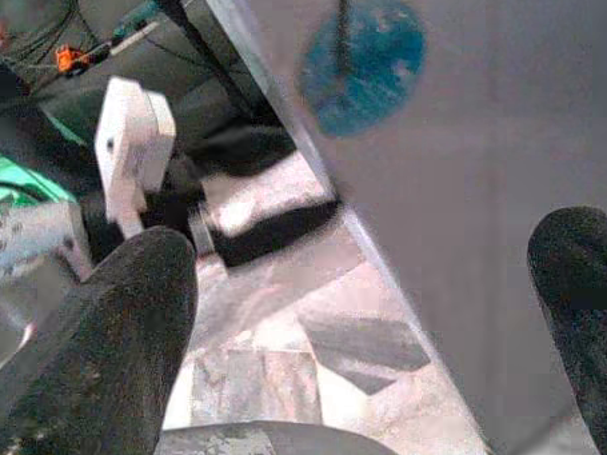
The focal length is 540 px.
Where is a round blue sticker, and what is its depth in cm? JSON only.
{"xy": [384, 30], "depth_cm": 28.2}
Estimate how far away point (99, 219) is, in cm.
27.0
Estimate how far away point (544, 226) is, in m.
0.10
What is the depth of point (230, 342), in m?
1.13
